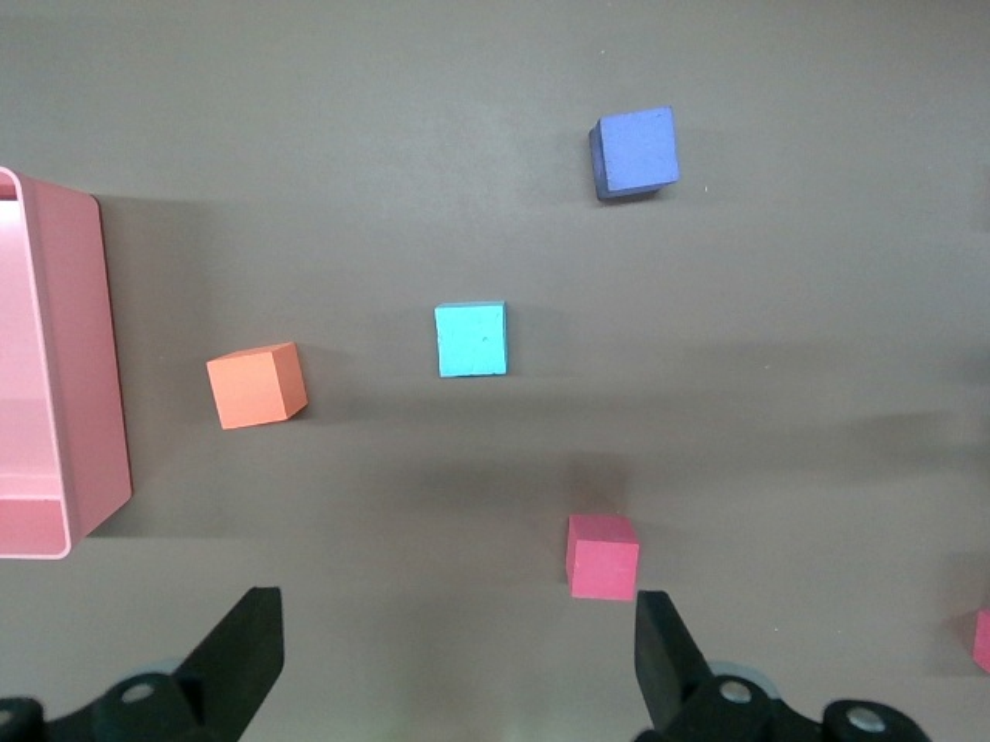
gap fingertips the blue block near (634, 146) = 42.1 cm.
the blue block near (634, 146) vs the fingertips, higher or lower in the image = Higher.
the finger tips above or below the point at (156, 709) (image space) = Above.
